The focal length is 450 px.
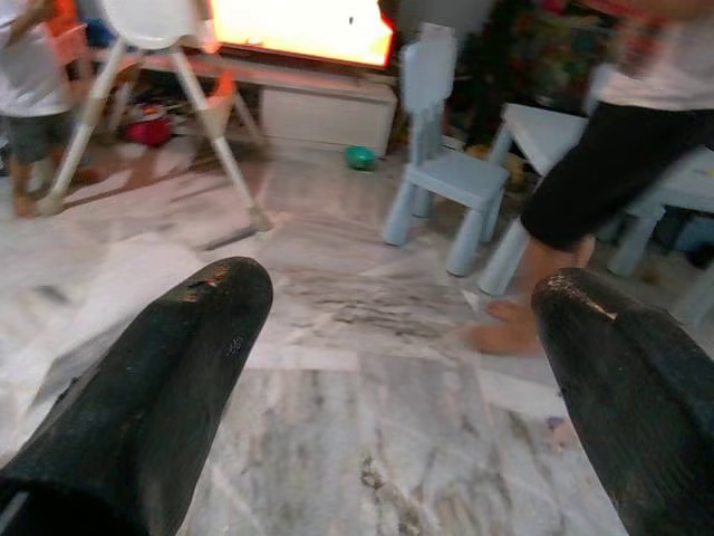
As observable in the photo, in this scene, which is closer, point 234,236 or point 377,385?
point 377,385

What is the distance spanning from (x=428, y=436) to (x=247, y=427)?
0.395 m

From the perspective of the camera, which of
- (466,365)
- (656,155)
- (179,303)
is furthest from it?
(466,365)

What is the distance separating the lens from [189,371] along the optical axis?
66mm

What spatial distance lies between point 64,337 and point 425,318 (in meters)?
0.907

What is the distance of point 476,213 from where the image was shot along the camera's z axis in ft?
4.501

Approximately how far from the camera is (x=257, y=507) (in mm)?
831

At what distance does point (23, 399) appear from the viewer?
913 millimetres

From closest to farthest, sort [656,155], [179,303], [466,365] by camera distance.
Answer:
[179,303], [656,155], [466,365]

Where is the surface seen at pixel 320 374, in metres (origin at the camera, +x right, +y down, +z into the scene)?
(-0.088, 0.265, 1.077)

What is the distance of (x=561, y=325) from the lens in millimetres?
90

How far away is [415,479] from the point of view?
0.921 m

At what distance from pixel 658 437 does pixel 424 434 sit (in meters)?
1.010

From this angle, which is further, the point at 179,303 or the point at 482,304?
the point at 482,304

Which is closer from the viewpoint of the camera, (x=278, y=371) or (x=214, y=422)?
(x=214, y=422)

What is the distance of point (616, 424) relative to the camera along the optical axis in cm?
7.2

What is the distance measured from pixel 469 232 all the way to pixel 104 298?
3.418 ft

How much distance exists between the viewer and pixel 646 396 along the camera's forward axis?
0.217ft

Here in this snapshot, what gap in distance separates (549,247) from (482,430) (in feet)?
1.461

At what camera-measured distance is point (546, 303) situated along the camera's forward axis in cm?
9.6

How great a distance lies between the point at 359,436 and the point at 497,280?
2.244 ft

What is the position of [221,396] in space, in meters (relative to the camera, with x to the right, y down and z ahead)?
(-0.024, 0.024, 0.081)

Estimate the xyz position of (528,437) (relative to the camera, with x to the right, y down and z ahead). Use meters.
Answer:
(0.396, 0.404, 1.048)
